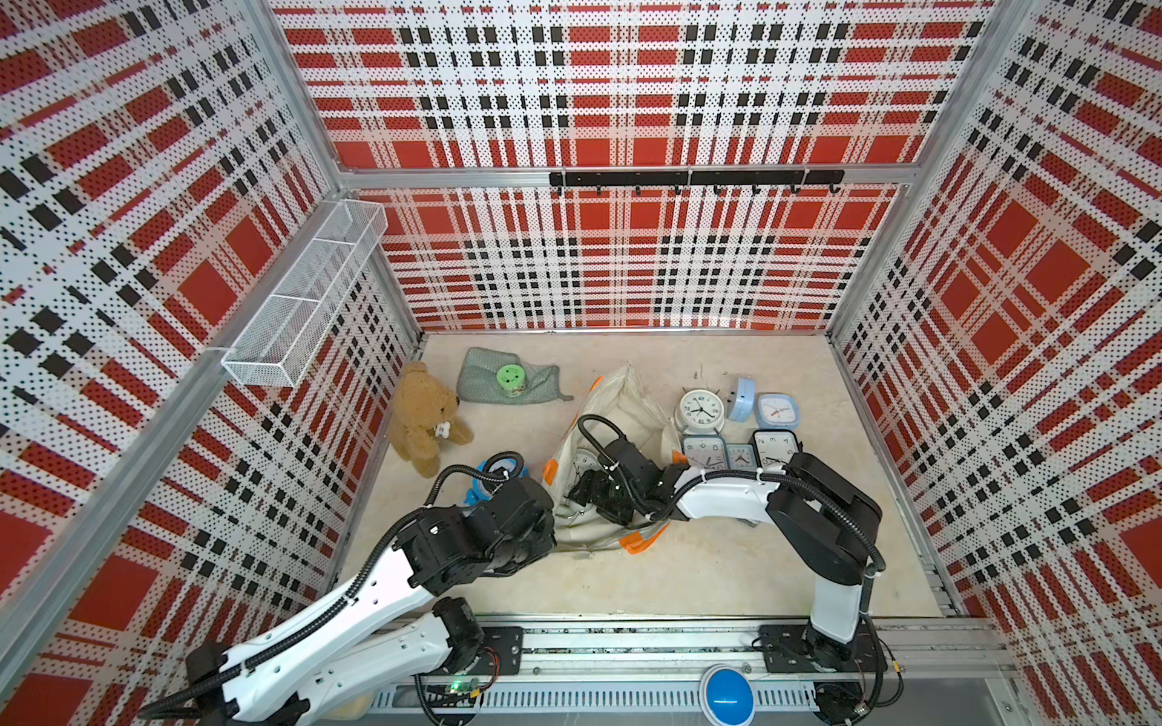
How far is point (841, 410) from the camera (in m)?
1.067
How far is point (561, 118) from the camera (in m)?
0.842
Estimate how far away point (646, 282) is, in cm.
116.0
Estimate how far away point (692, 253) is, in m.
1.093
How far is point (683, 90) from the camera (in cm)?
80.6
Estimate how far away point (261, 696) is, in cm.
39.9
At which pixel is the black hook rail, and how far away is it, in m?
(796, 178), 0.906 m
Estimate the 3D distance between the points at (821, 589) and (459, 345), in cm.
101.6
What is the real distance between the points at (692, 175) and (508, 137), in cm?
37.1
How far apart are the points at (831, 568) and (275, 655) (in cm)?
56.5
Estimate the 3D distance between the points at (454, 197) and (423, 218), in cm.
9.4
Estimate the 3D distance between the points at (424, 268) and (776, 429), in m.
0.934
